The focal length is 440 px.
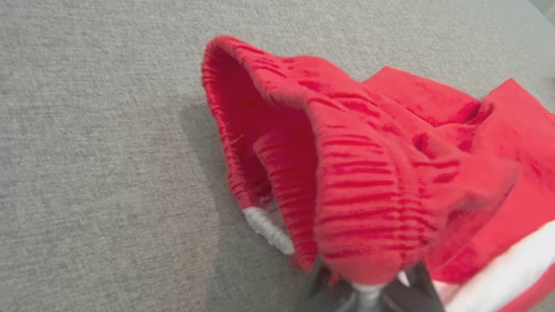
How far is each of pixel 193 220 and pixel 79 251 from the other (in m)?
0.037

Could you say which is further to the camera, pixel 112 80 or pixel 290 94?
pixel 112 80

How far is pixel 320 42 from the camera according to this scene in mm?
256

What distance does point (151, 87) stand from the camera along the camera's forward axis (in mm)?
188

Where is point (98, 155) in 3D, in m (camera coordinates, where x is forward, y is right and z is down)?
(0.162, -0.059, 0.000)

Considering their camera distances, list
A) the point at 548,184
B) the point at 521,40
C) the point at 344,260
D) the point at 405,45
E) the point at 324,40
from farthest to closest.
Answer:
the point at 521,40 → the point at 405,45 → the point at 324,40 → the point at 548,184 → the point at 344,260

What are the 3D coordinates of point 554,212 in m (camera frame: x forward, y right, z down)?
(0.200, 0.140, 0.027)

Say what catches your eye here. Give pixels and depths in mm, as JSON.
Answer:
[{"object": "red shorts", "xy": [409, 175], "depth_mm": 89}, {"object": "grey bench", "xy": [3, 212], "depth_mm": 139}]

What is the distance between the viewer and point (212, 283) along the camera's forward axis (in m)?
0.150

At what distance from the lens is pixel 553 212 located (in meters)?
0.199

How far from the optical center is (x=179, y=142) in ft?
0.582

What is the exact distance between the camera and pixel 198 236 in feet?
0.517

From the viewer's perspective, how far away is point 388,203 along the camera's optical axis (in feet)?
0.270

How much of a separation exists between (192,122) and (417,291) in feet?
0.428

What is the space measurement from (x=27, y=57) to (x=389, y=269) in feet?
0.510

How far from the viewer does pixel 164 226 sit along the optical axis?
15.5 cm

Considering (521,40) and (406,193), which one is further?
(521,40)

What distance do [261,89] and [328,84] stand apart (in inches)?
0.86
